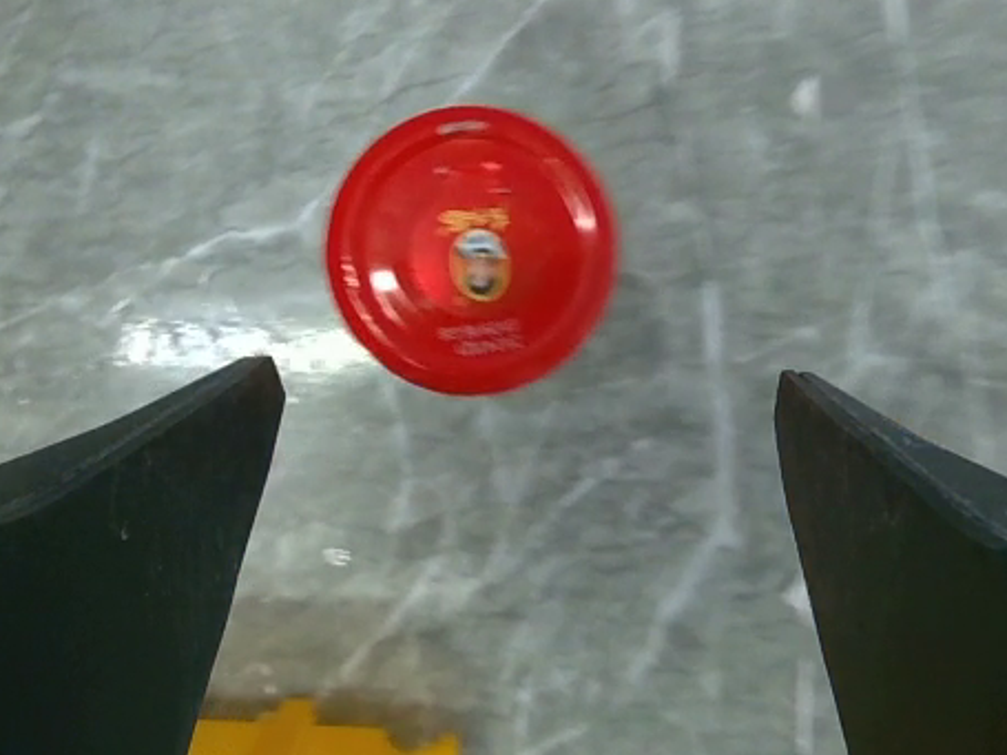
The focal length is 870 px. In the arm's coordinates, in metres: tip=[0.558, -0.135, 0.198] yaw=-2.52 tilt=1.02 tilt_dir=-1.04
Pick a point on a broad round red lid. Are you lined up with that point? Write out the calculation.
Broad round red lid: at (468, 253)
Where the gripper would land if lowered vertically: (506, 388)
Error right in the image ≈ -0.010 m
Error up in the image ≈ 0.029 m
Image right, in the arm's axes = (cos(yaw), sin(yaw)) = (cos(-2.52), sin(-2.52)) = (-0.813, -0.582)
Image up, in the arm's axes = (-sin(yaw), cos(yaw)) = (0.582, -0.813)
Move = error right · image right + error up · image up = -0.010 · (-0.813, -0.582) + 0.029 · (0.582, -0.813) = (0.025, -0.018) m
New position = tip + move = (0.558, -0.135) + (0.025, -0.018) = (0.583, -0.153) m
Distance to move = √(0.025² + (-0.018)²) = 0.031 m
Lined up (within 0.02 m)? 0.031 ≥ 0.02, so no
